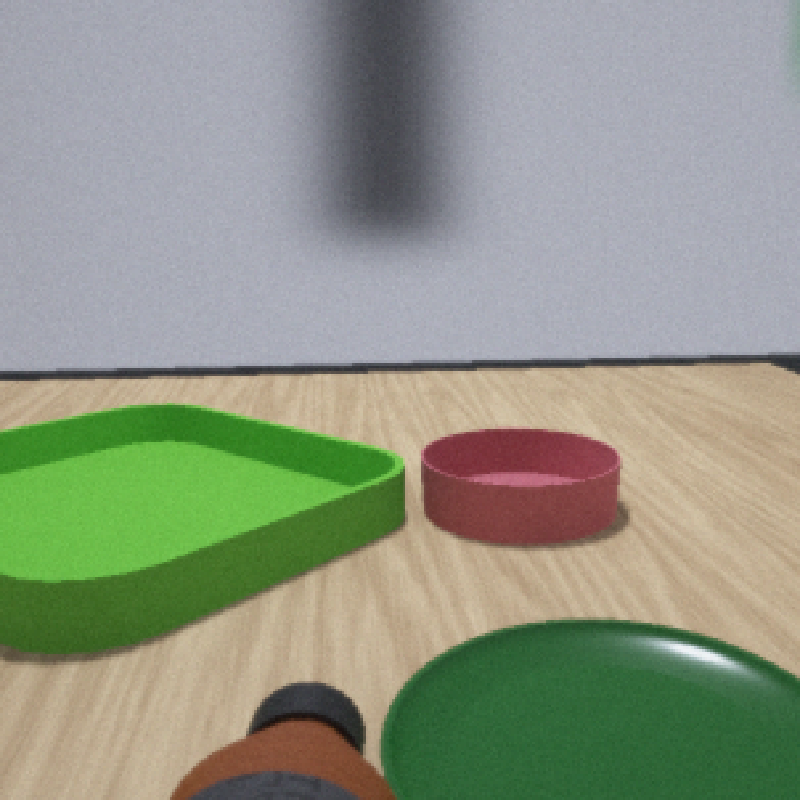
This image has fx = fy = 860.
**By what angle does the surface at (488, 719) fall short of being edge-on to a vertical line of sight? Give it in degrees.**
90

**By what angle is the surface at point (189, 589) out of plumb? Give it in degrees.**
0

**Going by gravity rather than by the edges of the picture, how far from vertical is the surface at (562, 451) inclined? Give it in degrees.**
3

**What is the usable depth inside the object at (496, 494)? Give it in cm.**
2.7

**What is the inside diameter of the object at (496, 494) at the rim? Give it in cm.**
10.5

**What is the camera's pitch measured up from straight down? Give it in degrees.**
77

